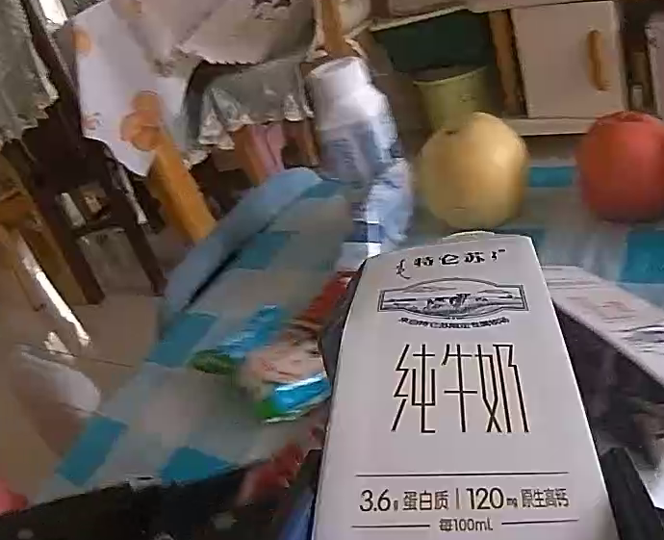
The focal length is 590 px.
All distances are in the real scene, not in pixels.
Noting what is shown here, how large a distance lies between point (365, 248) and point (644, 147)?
18.5 cm

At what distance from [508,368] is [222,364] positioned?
25.5 centimetres

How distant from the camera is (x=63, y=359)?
1.581m

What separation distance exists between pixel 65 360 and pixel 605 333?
5.371ft

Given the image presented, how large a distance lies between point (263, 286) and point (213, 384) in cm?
10.3

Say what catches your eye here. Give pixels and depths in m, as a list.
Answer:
- white milk carton (461, 449): 0.101 m

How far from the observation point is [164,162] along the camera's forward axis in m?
1.425

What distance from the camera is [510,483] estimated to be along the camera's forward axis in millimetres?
94

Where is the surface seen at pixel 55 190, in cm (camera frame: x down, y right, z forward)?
(-23.6, -81.4, 157.9)

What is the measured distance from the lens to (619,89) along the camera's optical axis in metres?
1.190

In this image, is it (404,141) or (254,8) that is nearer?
(254,8)

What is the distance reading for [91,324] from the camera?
5.485 feet

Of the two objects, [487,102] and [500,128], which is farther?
[487,102]

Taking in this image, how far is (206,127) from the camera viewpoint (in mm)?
1564

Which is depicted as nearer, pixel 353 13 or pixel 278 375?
pixel 278 375

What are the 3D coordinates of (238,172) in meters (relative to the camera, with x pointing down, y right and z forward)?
(-0.307, -0.306, 1.864)

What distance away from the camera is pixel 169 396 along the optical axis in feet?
1.280

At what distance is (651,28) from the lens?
1044 millimetres
